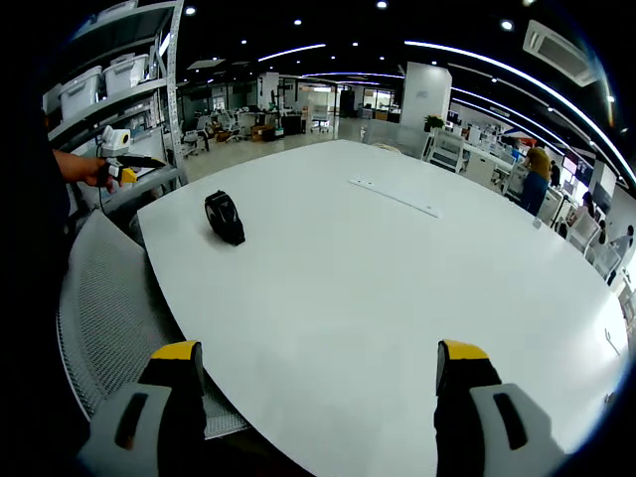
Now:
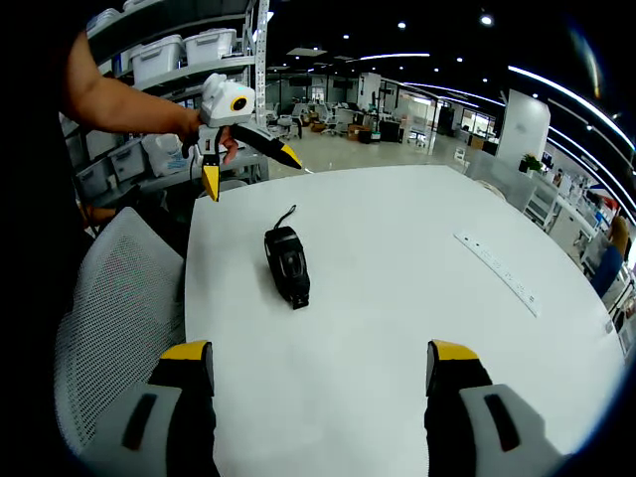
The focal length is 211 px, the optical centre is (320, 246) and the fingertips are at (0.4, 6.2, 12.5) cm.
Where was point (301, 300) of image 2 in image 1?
[239, 237]
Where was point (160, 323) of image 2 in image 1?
[141, 302]
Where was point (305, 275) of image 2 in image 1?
[238, 219]
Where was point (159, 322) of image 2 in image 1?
[140, 302]
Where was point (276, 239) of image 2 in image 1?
[213, 198]
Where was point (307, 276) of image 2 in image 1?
[239, 220]
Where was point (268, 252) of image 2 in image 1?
[210, 211]
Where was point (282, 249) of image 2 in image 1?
[219, 202]
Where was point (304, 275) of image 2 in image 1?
[237, 220]
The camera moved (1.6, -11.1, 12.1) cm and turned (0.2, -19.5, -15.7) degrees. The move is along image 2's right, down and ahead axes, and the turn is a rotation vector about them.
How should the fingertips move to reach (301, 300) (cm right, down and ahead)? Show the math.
In image 1: (239, 237)
Lens distortion: small
With the camera's turn undone = (239, 237) rotated by (-0.2, 19.5, 15.7) degrees = (319, 228)
Parallax in y = 228 − 300 = -72 px
Pixels from centre = 228 − 246 = -18 px
Depth = (focal length × move down − pixels from centre × move ahead) ÷ parallax = (211 × (-11.1) − (-18) × 12.1) ÷ (-72) = (-2342.1 − (-217.8)) ÷ (-72) = -2124.3 ÷ (-72) = 29.5 cm
Right of the camera ≈ -2.8 cm
Down from the camera ≈ 7.7 cm
Offset = (right, down, depth) − fingertips = (-2.8, 7.7, 29.5) − (0.4, 6.2, 12.5) = (-3.2, 1.5, 17.0) cm
If I closed now, would that point be between the fingertips? no
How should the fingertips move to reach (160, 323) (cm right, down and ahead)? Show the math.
In image 1: (141, 302)
Lens distortion: too large to triangulate
Estimated depth ≈ 22.9 cm
Right of the camera ≈ -23.7 cm
Down from the camera ≈ 11.4 cm
Offset = (right, down, depth) − fingertips = (-23.7, 11.4, 22.9) − (0.4, 6.2, 12.5) = (-24.1, 5.2, 10.4) cm
If I closed now, would that point be between the fingertips? no
